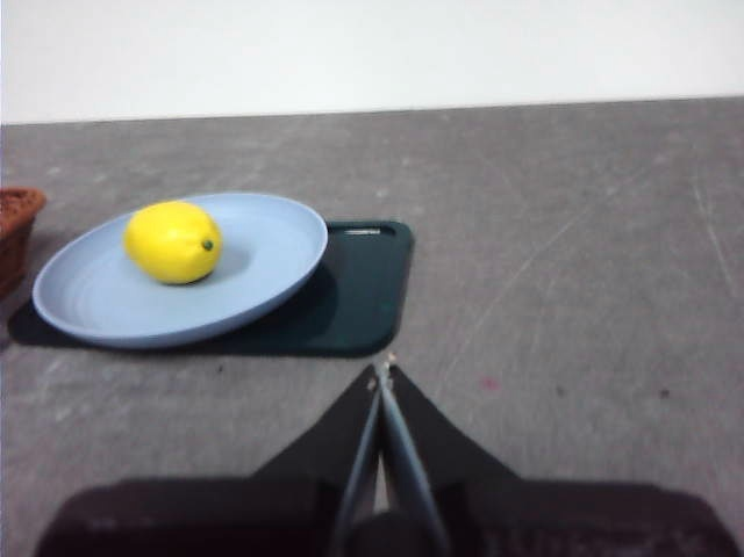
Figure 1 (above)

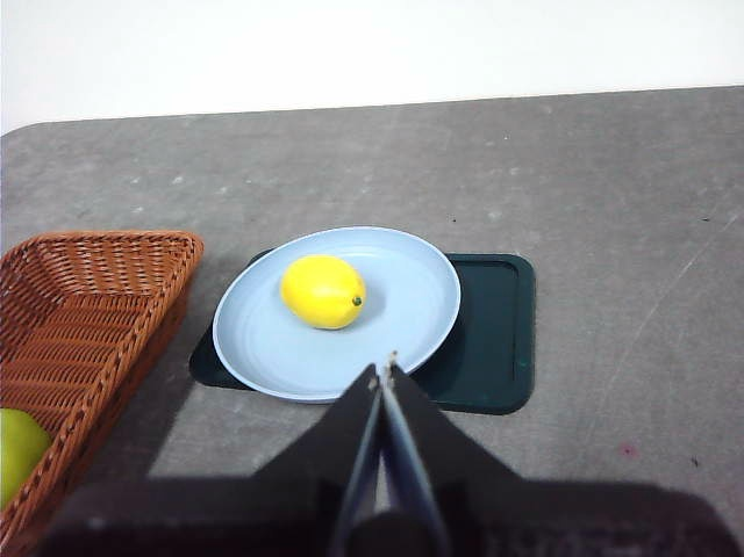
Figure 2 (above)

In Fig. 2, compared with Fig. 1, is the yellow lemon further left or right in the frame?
right
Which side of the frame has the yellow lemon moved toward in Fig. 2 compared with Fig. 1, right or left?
right
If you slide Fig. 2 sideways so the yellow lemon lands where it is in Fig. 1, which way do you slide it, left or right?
left
